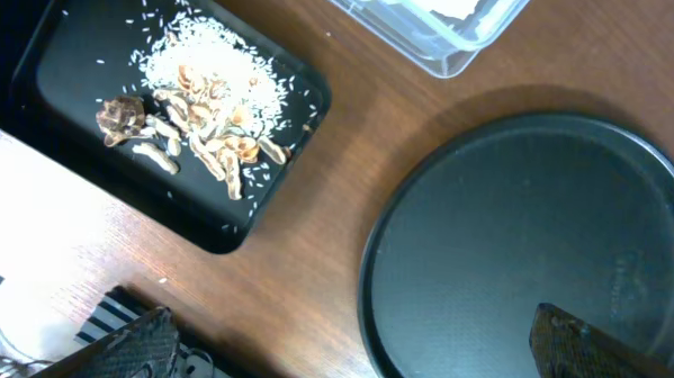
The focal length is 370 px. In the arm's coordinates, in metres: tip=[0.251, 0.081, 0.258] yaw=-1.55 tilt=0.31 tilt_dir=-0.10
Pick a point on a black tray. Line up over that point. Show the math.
Black tray: pixel (84, 34)
Going straight down, the gripper lands at: (346, 191)
Offset right in the picture ≈ -0.237 m
Offset up in the picture ≈ 0.143 m
Picture right, in the arm's axes = (cos(yaw), sin(yaw)) = (cos(-1.55), sin(-1.55)) = (0.021, -1.000)
Picture up, in the arm's axes = (-sin(yaw), cos(yaw)) = (1.000, 0.021)
Move = offset right × picture right + offset up × picture up = -0.237 × (0.021, -1.000) + 0.143 × (1.000, 0.021) = (0.138, 0.240) m
New position = tip + move = (0.251, 0.081) + (0.138, 0.240) = (0.389, 0.321) m
Length of the move = √(0.138² + 0.240²) = 0.277 m
Lined up to begin with (within 0.02 m)? 0.277 ≥ 0.02, so no
